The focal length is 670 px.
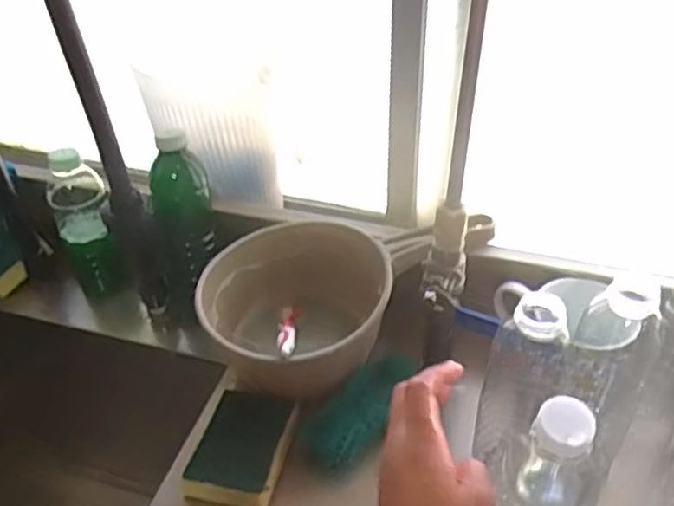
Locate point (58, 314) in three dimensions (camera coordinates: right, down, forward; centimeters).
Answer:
(-32.7, 7.2, 78.5)

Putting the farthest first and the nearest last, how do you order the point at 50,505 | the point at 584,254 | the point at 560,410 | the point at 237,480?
the point at 50,505 > the point at 584,254 > the point at 237,480 > the point at 560,410

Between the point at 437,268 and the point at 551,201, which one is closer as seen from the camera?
the point at 437,268

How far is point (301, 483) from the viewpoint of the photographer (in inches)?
22.68

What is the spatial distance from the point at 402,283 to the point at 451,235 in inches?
4.19

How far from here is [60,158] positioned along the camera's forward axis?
2.152ft

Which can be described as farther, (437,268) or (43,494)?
(43,494)

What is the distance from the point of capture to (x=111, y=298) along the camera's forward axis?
0.753m

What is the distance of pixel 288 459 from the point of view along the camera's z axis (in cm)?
58.4

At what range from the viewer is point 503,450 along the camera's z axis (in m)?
0.564

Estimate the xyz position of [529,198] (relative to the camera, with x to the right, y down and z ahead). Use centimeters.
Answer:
(18.7, -5.2, 64.8)

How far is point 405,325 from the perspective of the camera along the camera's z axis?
62.7 cm

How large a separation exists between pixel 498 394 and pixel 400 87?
1.003 ft

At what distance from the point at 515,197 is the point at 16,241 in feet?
1.710

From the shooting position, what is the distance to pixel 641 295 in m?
0.458

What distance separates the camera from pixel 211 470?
548 millimetres

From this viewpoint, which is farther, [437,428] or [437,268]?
[437,268]

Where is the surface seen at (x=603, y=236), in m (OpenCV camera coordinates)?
(0.253, -0.015, 0.636)

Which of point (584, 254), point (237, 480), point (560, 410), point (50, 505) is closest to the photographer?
point (560, 410)

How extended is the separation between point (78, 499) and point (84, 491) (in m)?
0.013

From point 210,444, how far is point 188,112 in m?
0.316

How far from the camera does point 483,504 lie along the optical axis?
1.226 ft

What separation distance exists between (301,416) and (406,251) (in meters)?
0.179
